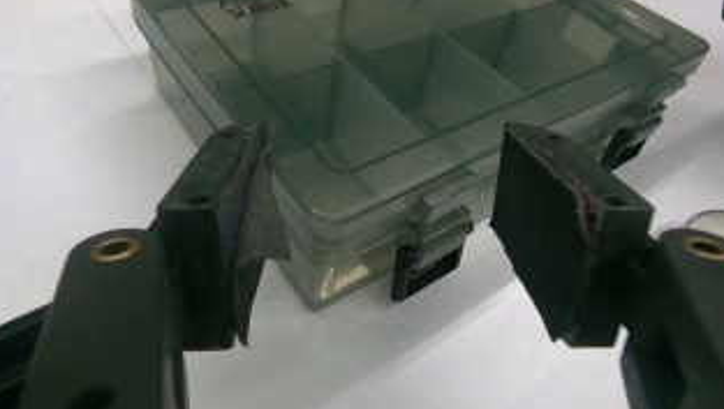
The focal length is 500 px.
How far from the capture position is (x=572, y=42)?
23.3cm

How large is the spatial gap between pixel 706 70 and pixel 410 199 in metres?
0.272

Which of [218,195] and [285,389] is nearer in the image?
[218,195]

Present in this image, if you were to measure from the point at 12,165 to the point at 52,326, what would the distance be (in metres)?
0.148

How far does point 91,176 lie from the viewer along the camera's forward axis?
0.587 feet

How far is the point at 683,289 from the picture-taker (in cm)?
6.4

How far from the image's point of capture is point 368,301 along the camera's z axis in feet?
0.541

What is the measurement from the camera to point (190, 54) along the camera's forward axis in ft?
0.525

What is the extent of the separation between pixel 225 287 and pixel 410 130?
0.090 meters

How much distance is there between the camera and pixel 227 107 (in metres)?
0.145

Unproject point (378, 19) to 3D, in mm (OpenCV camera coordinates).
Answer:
(7, -76, 206)

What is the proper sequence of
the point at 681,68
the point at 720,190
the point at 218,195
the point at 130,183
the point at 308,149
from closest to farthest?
1. the point at 218,195
2. the point at 308,149
3. the point at 130,183
4. the point at 681,68
5. the point at 720,190

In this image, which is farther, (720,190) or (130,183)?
(720,190)

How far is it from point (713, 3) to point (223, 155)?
43.0cm

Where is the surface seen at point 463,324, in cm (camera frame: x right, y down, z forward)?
(3.3, 3.9, 16.5)

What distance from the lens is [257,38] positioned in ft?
0.578

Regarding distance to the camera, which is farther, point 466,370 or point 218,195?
point 466,370

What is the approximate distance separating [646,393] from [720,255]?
0.022 meters

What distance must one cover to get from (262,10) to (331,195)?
0.102 m

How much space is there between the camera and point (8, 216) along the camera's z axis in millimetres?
163

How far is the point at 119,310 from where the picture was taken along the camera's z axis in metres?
0.063

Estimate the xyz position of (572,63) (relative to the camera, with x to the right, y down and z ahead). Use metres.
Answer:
(0.089, -0.060, 0.211)

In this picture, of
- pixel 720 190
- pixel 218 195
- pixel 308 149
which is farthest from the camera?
pixel 720 190
